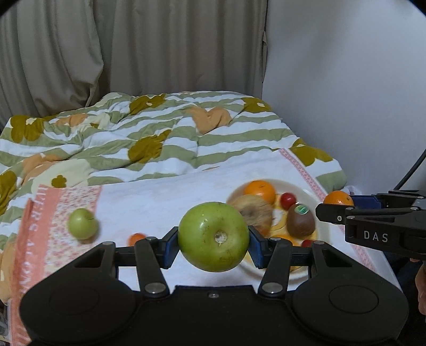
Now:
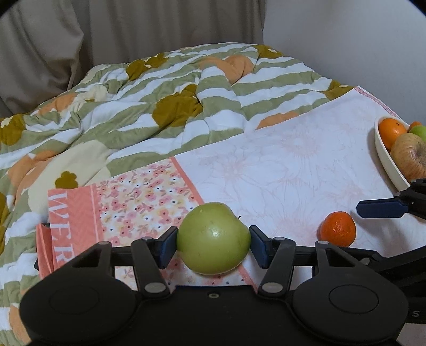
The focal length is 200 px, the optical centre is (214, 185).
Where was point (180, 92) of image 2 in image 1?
[158, 135]
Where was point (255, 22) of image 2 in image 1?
[256, 74]
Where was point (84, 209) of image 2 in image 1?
[52, 198]
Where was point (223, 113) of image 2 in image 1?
[171, 160]
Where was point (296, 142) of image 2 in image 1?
[163, 190]
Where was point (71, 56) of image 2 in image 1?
[91, 81]
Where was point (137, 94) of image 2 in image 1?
[129, 129]
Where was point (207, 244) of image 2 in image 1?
[71, 219]
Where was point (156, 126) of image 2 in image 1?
[128, 159]
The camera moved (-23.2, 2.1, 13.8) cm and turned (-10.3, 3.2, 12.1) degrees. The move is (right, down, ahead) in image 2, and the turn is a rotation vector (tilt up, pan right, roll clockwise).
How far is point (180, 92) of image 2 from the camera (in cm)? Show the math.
In image 1: (158, 135)
Lens distortion: too large to triangulate
Depth by eye ≈ 64.1 cm
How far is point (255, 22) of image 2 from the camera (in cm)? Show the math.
In image 1: (256, 74)
Lens distortion: too large to triangulate
Depth by eye ≈ 97.6 cm
